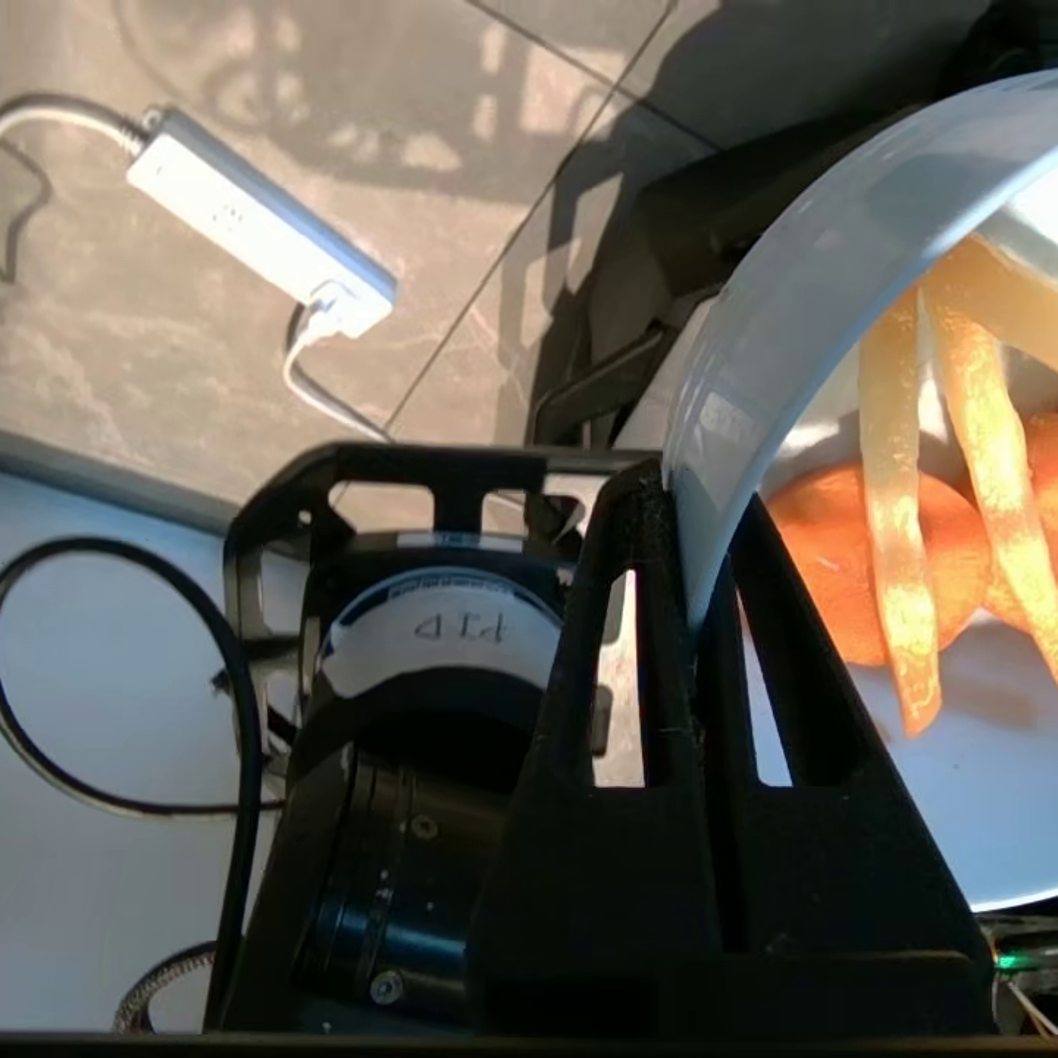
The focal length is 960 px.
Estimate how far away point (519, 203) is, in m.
0.754
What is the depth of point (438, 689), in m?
0.253
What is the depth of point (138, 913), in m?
0.812
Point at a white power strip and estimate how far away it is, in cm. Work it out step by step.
Pixel: (190, 174)
Edge pixels: (237, 257), (286, 191)
Span in pixels = sqrt((286 - 237)^2 + (257 - 191)^2) = 82 px
Actual span ≈ 6.5 cm
Distance = focal length * actual span / span in pixels = 960 * 6.5 / 82 = 76.1 cm
